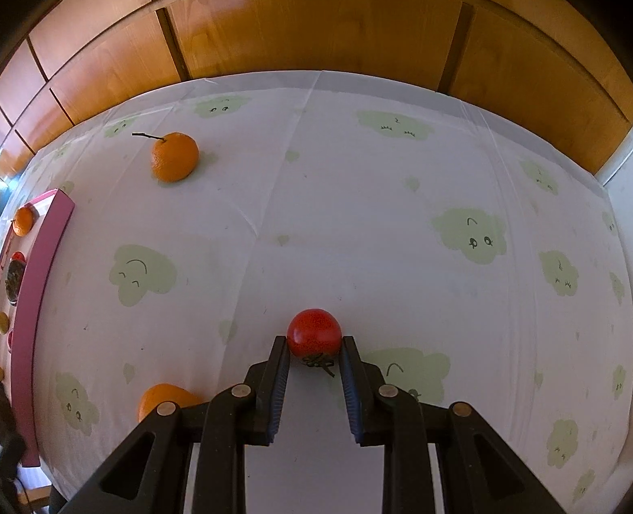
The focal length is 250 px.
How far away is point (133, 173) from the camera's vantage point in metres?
0.182

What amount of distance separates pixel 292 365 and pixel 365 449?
2.40 inches

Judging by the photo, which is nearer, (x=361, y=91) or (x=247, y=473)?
(x=247, y=473)

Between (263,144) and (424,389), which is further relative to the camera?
(263,144)

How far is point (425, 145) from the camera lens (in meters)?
0.188

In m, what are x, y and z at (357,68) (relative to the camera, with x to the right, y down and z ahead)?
(0.054, -0.253, 0.258)

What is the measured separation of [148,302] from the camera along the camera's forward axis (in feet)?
0.432

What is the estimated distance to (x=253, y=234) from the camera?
15.0cm

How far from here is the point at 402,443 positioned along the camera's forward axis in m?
0.051

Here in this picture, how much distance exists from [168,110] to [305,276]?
0.899 ft

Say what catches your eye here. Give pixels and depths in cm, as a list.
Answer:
- glossy round red tomato (314,333): 10.6 cm

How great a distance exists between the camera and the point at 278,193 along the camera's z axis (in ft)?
0.536

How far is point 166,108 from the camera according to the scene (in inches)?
9.02

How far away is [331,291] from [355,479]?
0.352ft

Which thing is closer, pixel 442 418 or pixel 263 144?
pixel 442 418

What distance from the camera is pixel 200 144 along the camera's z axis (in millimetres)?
191

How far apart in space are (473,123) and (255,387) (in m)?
0.313

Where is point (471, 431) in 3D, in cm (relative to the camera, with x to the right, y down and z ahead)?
(4.7, 5.1, 5.0)
